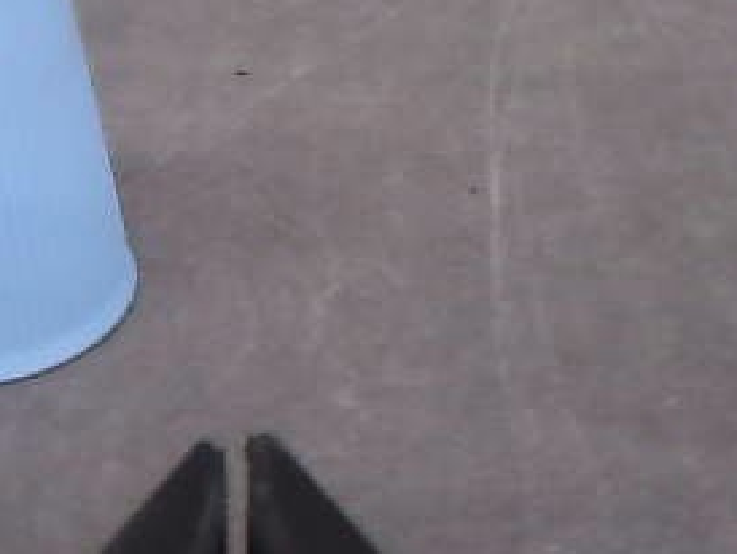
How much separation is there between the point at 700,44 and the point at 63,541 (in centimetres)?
32.7

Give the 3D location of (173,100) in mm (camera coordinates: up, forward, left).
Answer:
(63, 431, 70)

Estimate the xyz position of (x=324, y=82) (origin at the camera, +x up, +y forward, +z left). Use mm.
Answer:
(72, 447, 16)

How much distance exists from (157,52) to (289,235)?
13.6 centimetres

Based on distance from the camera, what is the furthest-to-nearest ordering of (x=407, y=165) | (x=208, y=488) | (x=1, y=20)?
1. (x=407, y=165)
2. (x=1, y=20)
3. (x=208, y=488)

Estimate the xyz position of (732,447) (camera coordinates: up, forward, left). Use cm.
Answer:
(-4.0, 30.3, -8.5)

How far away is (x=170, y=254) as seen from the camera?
1.163ft

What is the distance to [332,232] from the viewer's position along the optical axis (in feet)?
1.206

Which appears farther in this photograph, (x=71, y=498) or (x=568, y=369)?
(x=568, y=369)

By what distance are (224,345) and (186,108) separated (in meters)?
0.132

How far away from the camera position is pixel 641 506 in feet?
0.938

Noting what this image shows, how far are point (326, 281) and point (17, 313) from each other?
9.1 cm

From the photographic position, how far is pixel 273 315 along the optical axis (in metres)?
0.333

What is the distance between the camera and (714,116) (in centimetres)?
43.6

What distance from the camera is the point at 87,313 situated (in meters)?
0.315

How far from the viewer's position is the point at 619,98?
0.445 m

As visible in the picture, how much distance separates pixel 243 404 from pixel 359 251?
0.074 m

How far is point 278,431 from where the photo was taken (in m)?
0.298

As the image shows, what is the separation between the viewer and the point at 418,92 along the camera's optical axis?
0.443 m

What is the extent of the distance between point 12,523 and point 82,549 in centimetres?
1.8

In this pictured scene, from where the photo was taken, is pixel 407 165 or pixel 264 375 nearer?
pixel 264 375

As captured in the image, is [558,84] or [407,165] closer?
[407,165]

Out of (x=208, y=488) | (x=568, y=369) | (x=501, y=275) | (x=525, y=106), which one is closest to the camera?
(x=208, y=488)
